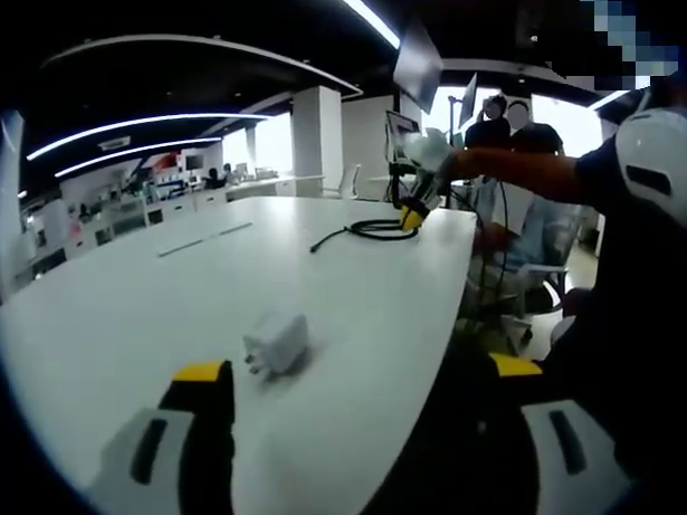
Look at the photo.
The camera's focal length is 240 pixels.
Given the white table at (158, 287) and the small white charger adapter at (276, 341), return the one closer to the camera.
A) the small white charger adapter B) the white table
A
